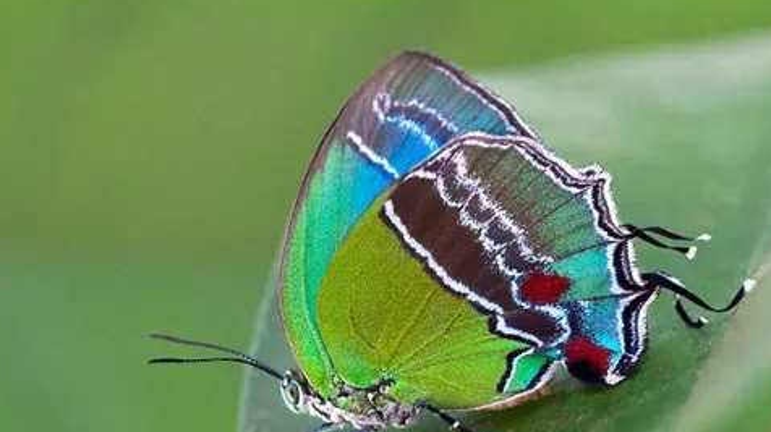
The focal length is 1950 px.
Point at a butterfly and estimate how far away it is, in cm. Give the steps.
Pixel: (452, 264)
Endpoints: (156, 337), (705, 235)
Size in the image = √((705 − 156)² + (337 − 235)²) = 558 px
Actual size ≈ 2.9 cm
Depth = focal length × actual size / size in the image = 1950 × 2.9 / 558 = 10.1 cm
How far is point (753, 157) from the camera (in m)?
0.101
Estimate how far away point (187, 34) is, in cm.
14.1
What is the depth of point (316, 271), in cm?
10.3
